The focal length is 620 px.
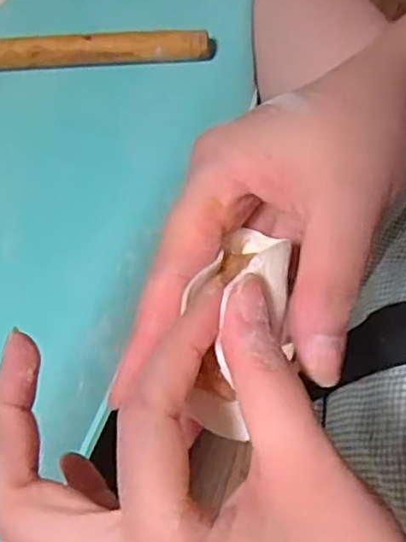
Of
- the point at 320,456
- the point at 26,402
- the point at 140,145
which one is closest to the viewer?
the point at 320,456

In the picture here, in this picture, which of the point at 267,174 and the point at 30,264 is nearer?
the point at 267,174

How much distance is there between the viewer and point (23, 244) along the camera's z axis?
474 mm

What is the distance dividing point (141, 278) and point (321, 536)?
0.323m

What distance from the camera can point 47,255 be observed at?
0.470 metres

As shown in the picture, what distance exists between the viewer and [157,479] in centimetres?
15.9

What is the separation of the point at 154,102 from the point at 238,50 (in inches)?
3.98

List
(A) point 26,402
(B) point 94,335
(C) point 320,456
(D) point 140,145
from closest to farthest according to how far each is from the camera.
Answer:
(C) point 320,456 → (A) point 26,402 → (B) point 94,335 → (D) point 140,145

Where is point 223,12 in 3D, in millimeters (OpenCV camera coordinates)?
(19, -244, 565)

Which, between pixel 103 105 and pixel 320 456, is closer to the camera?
pixel 320 456

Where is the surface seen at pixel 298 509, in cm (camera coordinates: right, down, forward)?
(2.4, 5.9, 15.9)

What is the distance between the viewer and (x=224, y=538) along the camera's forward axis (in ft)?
0.509

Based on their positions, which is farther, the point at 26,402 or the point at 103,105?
the point at 103,105

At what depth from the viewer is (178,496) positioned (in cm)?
15.7

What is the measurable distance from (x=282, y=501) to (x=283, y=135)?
0.109 m

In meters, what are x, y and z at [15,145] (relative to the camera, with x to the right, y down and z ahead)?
(-0.155, -0.104, 0.504)

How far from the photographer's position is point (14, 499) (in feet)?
0.573

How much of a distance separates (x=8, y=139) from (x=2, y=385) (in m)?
0.366

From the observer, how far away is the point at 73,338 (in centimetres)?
45.4

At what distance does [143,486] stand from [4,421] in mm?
49

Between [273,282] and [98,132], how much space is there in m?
0.352

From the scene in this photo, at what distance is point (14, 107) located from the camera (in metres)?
0.513

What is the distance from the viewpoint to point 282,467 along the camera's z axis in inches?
6.46
